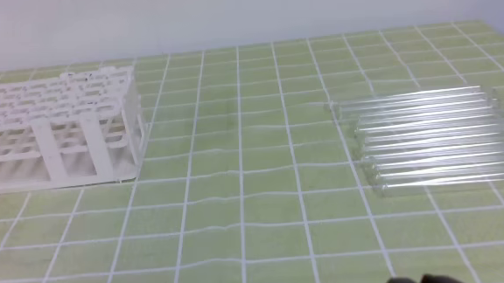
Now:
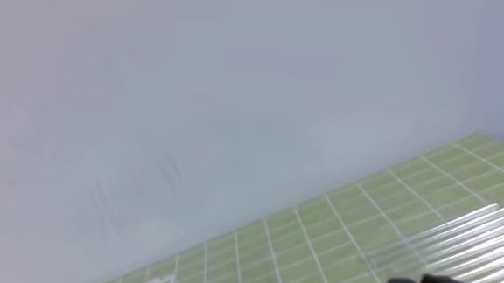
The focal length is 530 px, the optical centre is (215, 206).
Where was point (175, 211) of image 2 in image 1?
[145, 10]
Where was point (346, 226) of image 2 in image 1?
[321, 74]
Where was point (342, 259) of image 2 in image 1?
[308, 103]
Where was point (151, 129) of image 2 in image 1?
out of view
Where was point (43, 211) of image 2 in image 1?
out of view
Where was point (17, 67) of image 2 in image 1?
out of view
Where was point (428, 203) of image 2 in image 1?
[410, 72]
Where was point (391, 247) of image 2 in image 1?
[361, 103]
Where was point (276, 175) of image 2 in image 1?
[264, 1]
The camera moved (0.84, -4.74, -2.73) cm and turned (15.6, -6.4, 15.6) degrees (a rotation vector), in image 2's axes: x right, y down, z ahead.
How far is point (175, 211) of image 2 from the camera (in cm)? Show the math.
In image 1: (145, 10)
Lens distortion: small
Corrected for the turn = (145, 10) rotated by (-15.6, 6.4, -15.6) degrees = (179, 178)
Parallax in y = 178 - 211 = -33 px
Pixels from centre = 178 - 206 = -28 px
Depth = (focal length * move down - pixels from centre * move ahead) / parallax = (530 * (-4.74) - (-28) * (-2.73)) / (-33) = (-2512.2 - 76.44) / (-33) = -2588.64 / (-33) = 78.4 cm
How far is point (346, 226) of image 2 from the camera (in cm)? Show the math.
In image 1: (321, 74)
Lens distortion: small
Corrected for the turn = (321, 74) rotated by (-15.6, 6.4, -15.6) degrees = (359, 187)
Parallax in y = 187 - 226 = -39 px
Pixels from centre = 187 - 206 = -19 px
Depth = (focal length * move down - pixels from centre * move ahead) / parallax = (530 * (-4.74) - (-19) * (-2.73)) / (-39) = (-2512.2 - 51.87) / (-39) = -2564.07 / (-39) = 65.7 cm
